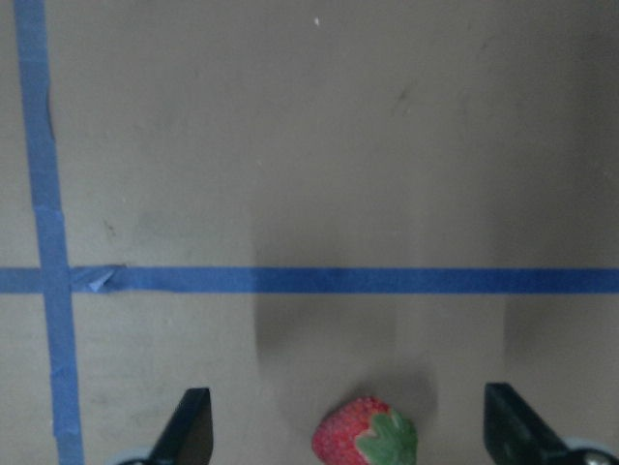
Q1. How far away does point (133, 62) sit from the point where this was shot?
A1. ~15.2 centimeters

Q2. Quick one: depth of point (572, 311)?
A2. ~17.1 centimeters

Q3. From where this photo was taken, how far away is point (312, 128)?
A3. ~15.7 centimeters

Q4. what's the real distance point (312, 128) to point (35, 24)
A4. ~9.8 centimeters

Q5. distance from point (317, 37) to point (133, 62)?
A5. ~6.3 centimeters

